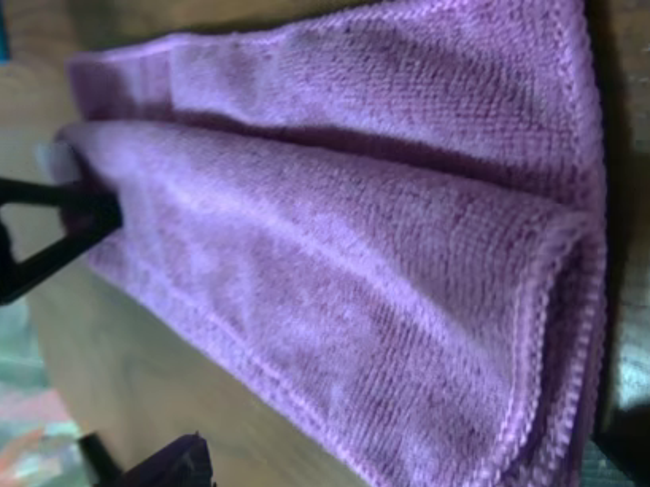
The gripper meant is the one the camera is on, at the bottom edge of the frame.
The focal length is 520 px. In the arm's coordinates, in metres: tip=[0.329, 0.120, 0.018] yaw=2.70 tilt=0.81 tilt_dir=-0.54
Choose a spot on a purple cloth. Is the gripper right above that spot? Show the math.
Purple cloth: at (347, 158)
Going straight down, the gripper lands at: (469, 421)
Offset right in the picture ~ -0.045 m
Offset up in the picture ~ 0.050 m
Picture right, in the arm's axes = (cos(yaw), sin(yaw)) = (cos(2.70), sin(2.70)) = (-0.904, 0.427)
Picture up, in the arm's axes = (-sin(yaw), cos(yaw)) = (-0.427, -0.904)
Move = offset right * picture right + offset up * picture up = -0.045 * (-0.904, 0.427) + 0.050 * (-0.427, -0.904) = (0.019, -0.064) m
Goal = tip + move = (0.329, 0.120) + (0.019, -0.064) = (0.348, 0.056) m
Distance to move = sqrt(0.019**2 + (-0.064)**2) = 0.067 m
Lined up (within 0.02 m)? 0.067 >= 0.02, so no
